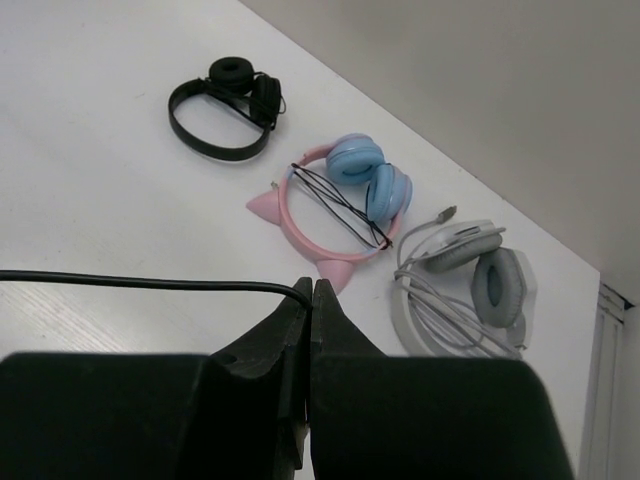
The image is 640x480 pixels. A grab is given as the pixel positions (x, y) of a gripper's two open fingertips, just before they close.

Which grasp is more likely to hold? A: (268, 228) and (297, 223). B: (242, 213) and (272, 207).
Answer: A

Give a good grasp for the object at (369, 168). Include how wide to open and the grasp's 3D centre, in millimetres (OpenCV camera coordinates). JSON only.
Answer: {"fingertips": [[295, 151], [315, 176]], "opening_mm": 50, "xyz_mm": [-34, -108, 583]}

